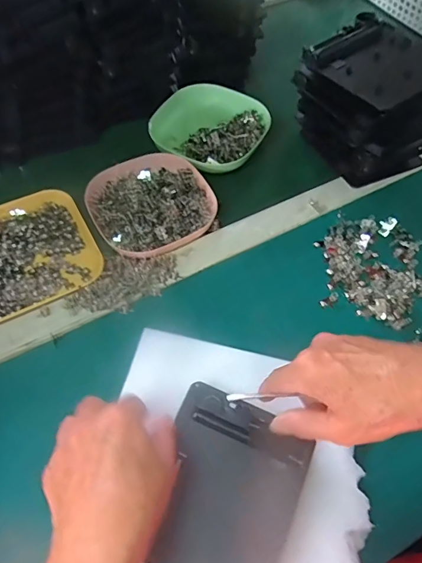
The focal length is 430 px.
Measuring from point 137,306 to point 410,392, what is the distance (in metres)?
0.267

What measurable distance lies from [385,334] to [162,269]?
0.237m

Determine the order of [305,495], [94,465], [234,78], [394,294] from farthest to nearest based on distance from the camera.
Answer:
[234,78] → [394,294] → [305,495] → [94,465]

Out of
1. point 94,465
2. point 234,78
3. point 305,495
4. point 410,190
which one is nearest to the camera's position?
point 94,465

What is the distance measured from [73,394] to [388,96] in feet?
1.411

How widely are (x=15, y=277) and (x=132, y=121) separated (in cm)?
26.4

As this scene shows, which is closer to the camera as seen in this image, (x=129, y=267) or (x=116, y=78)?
(x=129, y=267)

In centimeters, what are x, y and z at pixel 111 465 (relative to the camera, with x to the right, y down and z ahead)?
(-5.9, 11.0, 25.5)

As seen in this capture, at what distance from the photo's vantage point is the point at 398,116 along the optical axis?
1.517 ft

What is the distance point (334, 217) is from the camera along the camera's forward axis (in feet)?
1.649

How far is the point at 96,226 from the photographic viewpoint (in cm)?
47.2

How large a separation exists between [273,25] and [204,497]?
2.483ft

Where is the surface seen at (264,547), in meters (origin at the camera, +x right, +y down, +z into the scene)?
(0.040, 0.199, 0.320)

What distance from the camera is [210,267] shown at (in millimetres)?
468

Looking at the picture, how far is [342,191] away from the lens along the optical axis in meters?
0.526

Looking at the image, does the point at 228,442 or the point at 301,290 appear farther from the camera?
the point at 301,290

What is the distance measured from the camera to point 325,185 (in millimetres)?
536

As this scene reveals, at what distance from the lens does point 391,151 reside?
50.6 cm

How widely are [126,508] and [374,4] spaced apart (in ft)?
2.960

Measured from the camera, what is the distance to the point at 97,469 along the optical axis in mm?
254

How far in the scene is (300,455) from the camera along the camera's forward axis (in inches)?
13.63

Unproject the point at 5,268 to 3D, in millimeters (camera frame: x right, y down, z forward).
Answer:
(-221, -14, 458)

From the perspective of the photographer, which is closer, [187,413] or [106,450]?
[106,450]
